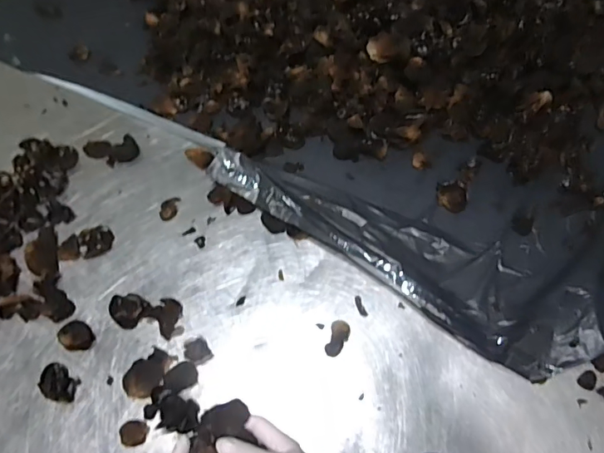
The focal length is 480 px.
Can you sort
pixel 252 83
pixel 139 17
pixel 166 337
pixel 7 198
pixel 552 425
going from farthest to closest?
pixel 139 17
pixel 252 83
pixel 7 198
pixel 166 337
pixel 552 425

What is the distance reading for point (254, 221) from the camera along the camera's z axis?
643 millimetres

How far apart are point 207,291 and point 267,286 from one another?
0.073m

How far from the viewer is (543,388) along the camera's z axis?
20.10 inches

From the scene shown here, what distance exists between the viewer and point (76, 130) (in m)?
0.737

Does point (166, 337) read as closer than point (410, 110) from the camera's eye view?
Yes

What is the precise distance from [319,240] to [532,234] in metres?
0.279

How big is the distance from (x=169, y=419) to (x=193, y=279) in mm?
169

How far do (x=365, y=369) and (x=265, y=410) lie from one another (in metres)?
0.118

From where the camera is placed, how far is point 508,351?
529mm

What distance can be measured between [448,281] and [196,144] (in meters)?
0.390

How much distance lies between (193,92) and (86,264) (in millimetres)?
282

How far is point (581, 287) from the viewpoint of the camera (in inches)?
21.35

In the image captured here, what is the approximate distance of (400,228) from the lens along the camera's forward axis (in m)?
0.608

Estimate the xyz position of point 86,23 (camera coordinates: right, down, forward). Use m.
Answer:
(-0.339, -0.325, 0.821)

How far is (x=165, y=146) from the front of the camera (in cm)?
70.0

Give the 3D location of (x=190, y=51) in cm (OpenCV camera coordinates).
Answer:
(-16.4, -26.5, 75.7)

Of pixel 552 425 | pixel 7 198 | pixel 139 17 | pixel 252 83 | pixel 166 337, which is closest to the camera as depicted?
pixel 552 425

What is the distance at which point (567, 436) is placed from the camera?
1.606ft

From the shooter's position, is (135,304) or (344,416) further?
(135,304)

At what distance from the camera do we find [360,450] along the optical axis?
50.6 centimetres

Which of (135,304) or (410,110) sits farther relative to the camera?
(410,110)

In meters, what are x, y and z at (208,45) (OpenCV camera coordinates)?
(-0.138, -0.274, 0.752)
